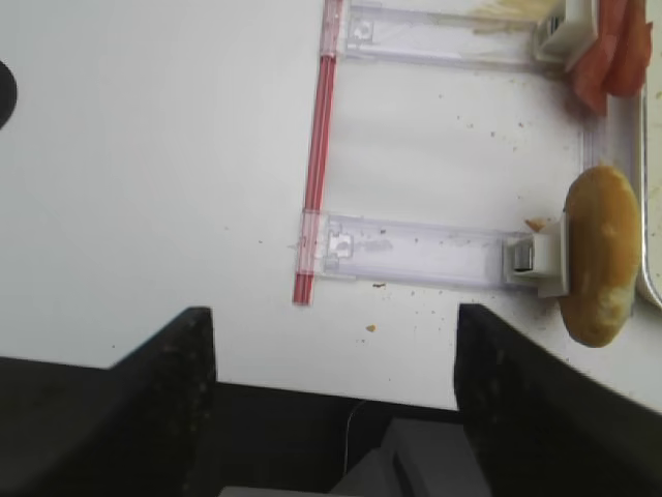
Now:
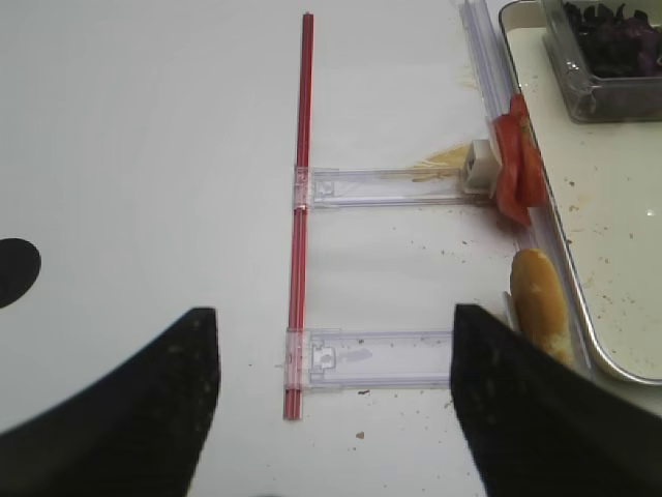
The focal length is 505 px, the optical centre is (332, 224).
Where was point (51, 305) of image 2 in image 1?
[34, 147]
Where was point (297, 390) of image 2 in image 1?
[309, 276]
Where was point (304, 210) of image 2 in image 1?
[333, 59]
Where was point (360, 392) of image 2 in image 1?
[375, 285]
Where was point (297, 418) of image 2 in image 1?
[306, 304]
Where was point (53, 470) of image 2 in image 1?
on the gripper
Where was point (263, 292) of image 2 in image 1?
[277, 160]
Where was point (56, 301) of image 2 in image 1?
[39, 143]
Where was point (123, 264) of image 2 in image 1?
[114, 105]
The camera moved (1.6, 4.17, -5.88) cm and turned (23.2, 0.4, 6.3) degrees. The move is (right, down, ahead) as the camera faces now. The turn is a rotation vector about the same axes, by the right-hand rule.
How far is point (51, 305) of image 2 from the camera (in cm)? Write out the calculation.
Same point in image 1: (34, 147)
Lens distortion: small
Without the rotation = (34, 147) rotated by (-23.2, -0.4, -6.3) degrees = (23, 390)
Shift in y = 390 - 305 = 85 px
Pixels from centre = 390 - 224 = 166 px
Depth = (focal length × move down - pixels from centre × move ahead) / shift = (505 × 4.17 - 166 × (-5.88)) / 85 = (2105.85 - (-976.08)) / 85 = 3081.93 / 85 = 36.3 cm
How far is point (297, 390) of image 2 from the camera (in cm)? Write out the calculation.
Same point in image 1: (309, 276)
Lens distortion: small
Without the rotation = (309, 276) rotated by (-23.2, -0.4, -6.3) degrees = (321, 507)
Shift in y = 507 - 390 = 117 px
Pixels from centre = 507 - 224 = 283 px
Depth = (focal length × move down - pixels from centre × move ahead) / shift = (505 × 4.17 - 283 × (-5.88)) / 117 = (2105.85 - (-1664.04)) / 117 = 3769.89 / 117 = 32.2 cm
